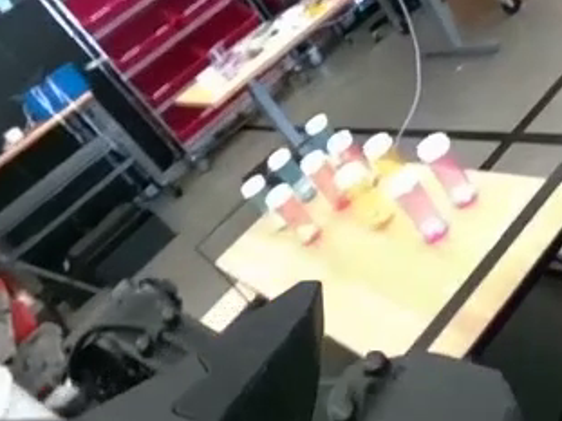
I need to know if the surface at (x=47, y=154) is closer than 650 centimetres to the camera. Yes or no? yes
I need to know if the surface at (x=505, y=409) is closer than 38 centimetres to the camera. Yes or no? yes
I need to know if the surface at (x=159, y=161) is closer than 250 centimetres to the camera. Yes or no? no
